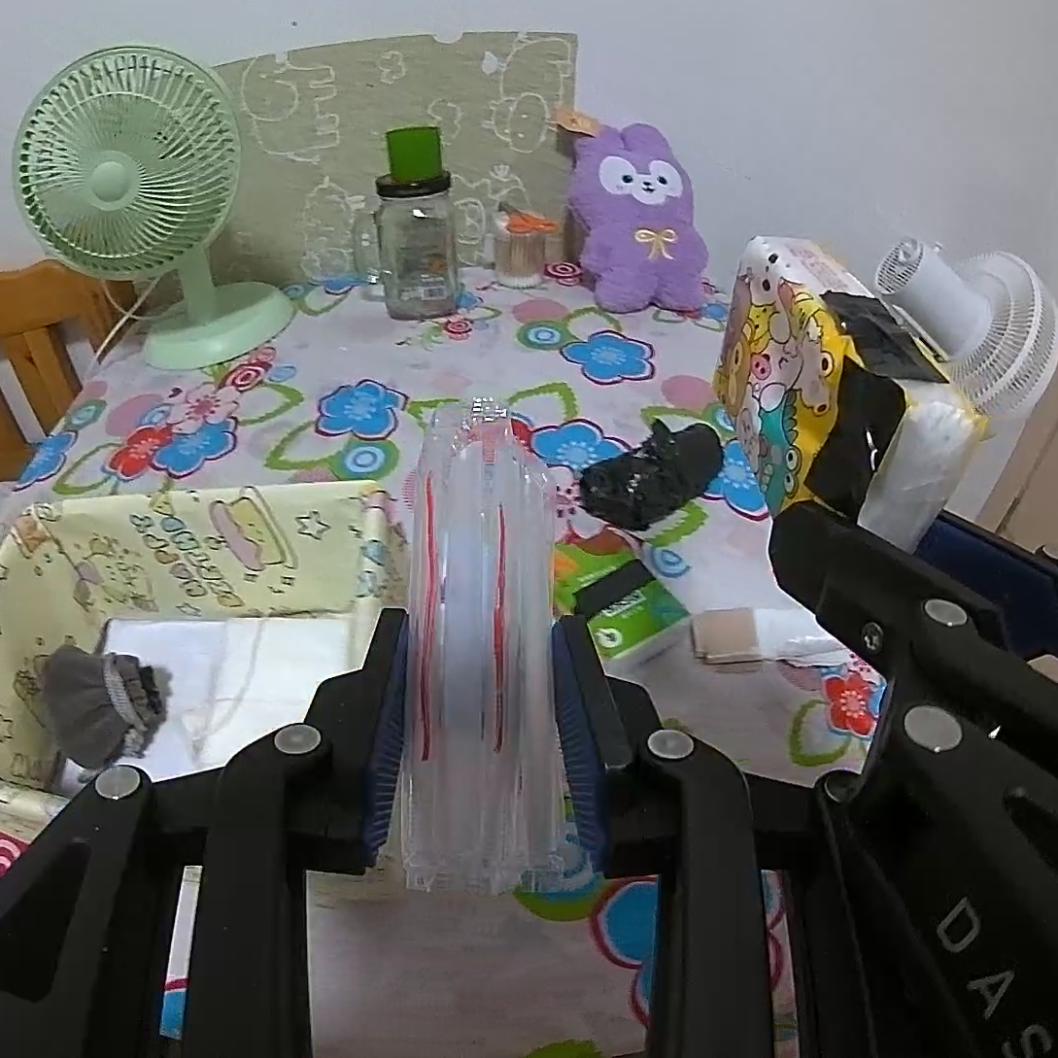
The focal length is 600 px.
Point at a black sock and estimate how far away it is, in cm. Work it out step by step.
Location: (650, 475)
Opposite edges: (634, 448), (677, 511)
Span in the image = sqrt((677 - 634)^2 + (511 - 448)^2) = 76 px
Real span ≈ 4.8 cm
Distance = focal length * real span / span in the image = 600 * 4.8 / 76 = 37.9 cm
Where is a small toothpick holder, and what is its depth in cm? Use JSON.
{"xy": [528, 247], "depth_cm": 60.4}
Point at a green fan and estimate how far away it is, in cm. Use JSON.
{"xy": [130, 202], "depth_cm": 39.0}
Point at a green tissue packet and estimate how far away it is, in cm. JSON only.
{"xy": [626, 602], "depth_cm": 28.6}
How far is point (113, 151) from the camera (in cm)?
35.6
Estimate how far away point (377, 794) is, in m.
0.073
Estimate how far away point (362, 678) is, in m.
0.093
